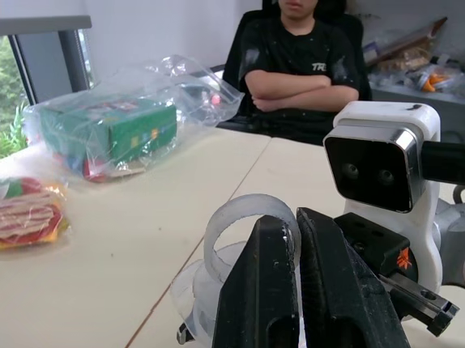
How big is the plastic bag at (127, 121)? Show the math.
Real size ~ 33.3 cm
Edge pixels: (53, 153), (224, 81)
Size in the image = sqrt((224 - 53)**2 + (153 - 81)**2) = 186 px
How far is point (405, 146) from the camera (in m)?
0.128
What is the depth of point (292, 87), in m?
1.025
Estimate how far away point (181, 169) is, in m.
0.523
